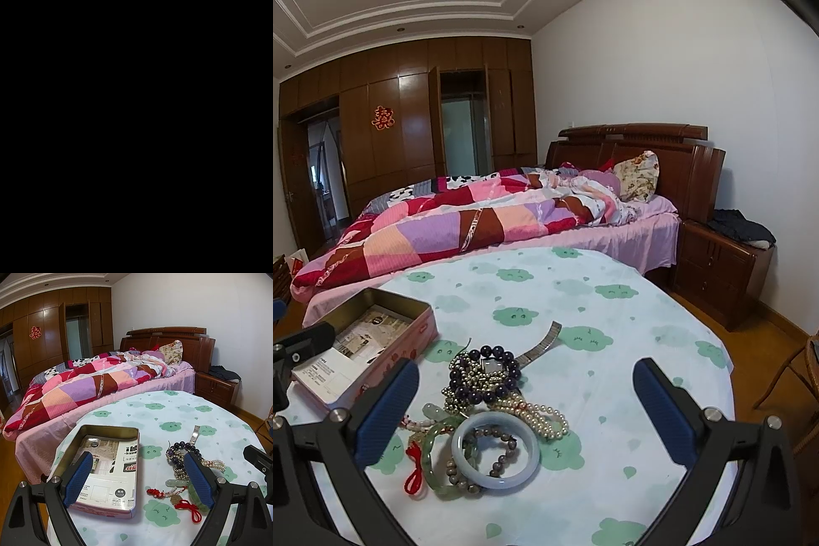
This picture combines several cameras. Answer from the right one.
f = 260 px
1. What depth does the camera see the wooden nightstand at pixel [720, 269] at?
1.15 m
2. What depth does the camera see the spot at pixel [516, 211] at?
1.13 m
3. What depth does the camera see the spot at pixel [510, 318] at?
0.36 m
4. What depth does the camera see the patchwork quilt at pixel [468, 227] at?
0.97 m
